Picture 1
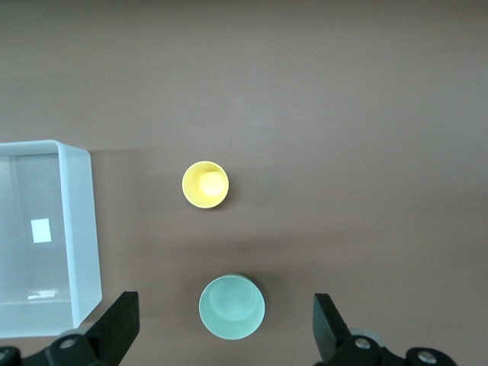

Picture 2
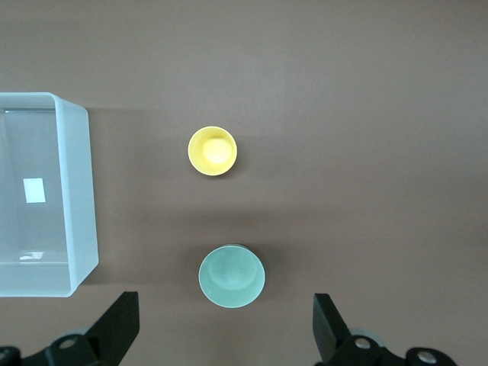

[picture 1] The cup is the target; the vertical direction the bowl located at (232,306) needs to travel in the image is up.
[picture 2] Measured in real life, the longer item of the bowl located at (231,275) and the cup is the bowl.
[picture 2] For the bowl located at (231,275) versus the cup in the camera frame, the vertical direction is down.
